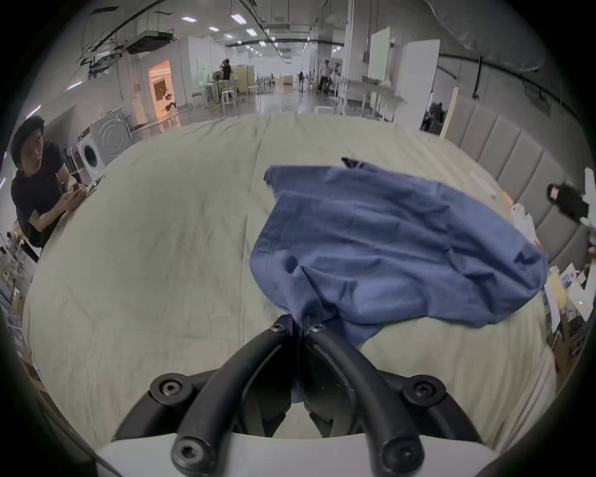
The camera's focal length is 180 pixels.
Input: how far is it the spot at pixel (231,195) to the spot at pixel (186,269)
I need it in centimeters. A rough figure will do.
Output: 14 centimeters.
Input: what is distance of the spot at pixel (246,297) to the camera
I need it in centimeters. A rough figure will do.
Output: 16 centimeters.
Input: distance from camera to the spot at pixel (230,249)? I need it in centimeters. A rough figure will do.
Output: 20 centimeters.
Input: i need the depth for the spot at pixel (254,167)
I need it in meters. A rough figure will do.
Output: 0.32 meters.
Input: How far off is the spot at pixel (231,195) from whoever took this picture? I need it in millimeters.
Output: 263 millimeters.
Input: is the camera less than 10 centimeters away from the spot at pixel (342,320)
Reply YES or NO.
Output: NO.
